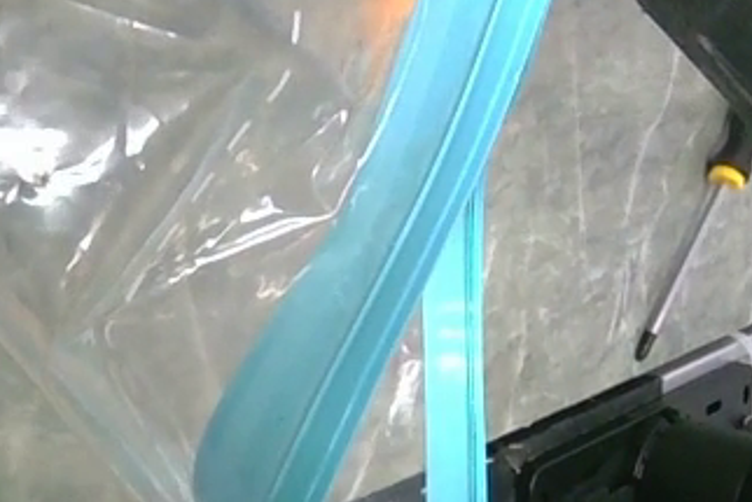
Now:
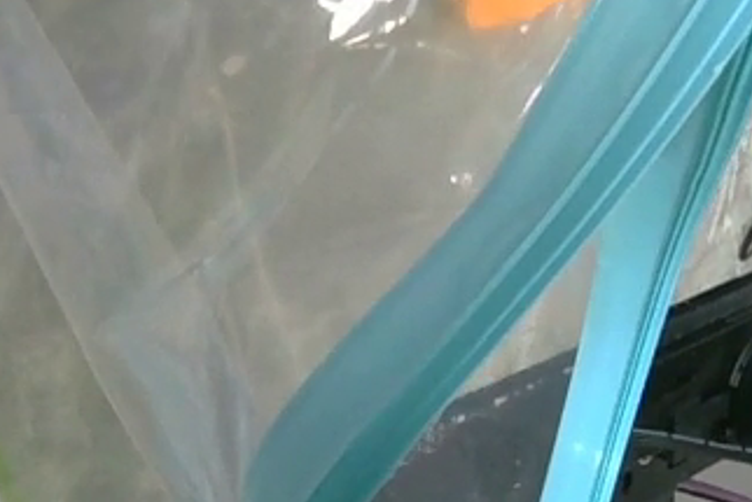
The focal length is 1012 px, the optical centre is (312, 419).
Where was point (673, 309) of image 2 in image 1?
[579, 405]
